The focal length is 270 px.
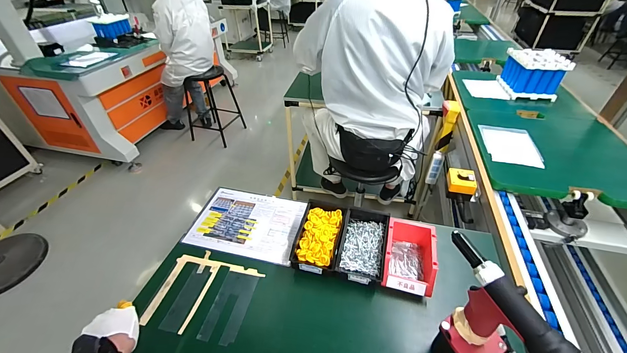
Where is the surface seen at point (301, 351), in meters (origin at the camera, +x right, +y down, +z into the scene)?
(-0.023, 0.334, 0.524)

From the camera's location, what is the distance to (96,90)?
177.7 centimetres

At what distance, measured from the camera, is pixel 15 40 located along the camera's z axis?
5.437ft

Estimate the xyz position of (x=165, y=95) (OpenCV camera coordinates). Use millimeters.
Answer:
(-1270, -695, 2342)

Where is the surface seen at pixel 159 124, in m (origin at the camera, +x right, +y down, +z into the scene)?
(-1.382, -0.468, 2.448)

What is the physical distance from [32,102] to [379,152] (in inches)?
92.35

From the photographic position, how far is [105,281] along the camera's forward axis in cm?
168.4

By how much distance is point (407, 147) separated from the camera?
43.22 inches

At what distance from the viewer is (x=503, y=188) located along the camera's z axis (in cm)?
81.0

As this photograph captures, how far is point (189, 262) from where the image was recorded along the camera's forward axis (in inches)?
26.17

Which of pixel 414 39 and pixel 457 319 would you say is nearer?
pixel 457 319

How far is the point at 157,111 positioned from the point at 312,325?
243.1 cm

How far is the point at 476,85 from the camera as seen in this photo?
1.353 m

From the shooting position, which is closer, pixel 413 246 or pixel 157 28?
pixel 413 246

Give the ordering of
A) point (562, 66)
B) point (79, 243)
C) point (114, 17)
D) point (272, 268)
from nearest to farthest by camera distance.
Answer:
1. point (272, 268)
2. point (562, 66)
3. point (79, 243)
4. point (114, 17)

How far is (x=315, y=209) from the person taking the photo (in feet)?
2.344

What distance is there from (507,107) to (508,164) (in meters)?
0.485

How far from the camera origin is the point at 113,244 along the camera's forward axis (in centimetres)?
182.5

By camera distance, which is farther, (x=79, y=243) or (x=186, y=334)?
(x=79, y=243)

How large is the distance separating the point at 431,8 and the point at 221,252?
0.928 meters

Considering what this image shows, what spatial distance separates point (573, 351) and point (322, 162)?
134.3cm

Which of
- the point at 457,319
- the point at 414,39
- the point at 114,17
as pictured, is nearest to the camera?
the point at 457,319

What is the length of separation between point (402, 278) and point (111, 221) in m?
2.045
